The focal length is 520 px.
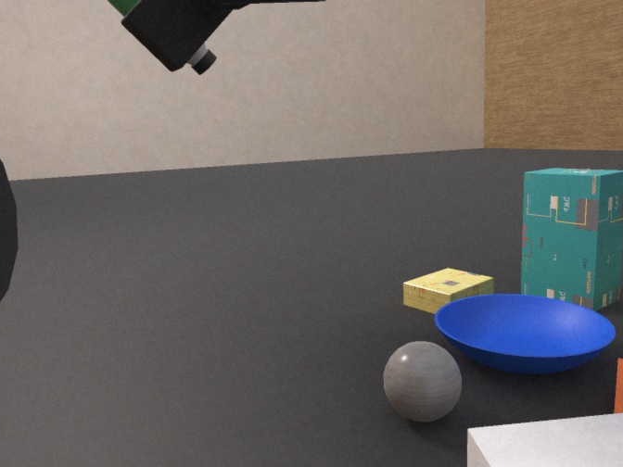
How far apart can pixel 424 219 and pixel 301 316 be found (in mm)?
654

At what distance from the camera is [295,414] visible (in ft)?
1.30

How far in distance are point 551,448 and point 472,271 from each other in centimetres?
51.1

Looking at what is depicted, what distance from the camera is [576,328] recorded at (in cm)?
47.7

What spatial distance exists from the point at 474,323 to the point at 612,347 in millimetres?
127

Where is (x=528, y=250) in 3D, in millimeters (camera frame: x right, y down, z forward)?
(262, 21, 610)

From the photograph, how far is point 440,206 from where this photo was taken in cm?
136.1

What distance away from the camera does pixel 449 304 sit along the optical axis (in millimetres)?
514

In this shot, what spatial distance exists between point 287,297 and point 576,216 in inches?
14.13

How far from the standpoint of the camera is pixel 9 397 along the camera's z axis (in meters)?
0.46

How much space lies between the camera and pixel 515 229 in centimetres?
101.9

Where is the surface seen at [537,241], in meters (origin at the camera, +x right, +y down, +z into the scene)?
(0.268, 0.009, 0.599)

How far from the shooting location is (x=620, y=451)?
0.24 metres

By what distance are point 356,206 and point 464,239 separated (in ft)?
1.70

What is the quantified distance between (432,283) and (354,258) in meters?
0.27

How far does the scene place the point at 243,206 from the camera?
1551 millimetres

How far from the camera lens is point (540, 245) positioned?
1.957ft

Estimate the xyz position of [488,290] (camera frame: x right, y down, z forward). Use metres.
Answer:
(0.212, 0.068, 0.608)
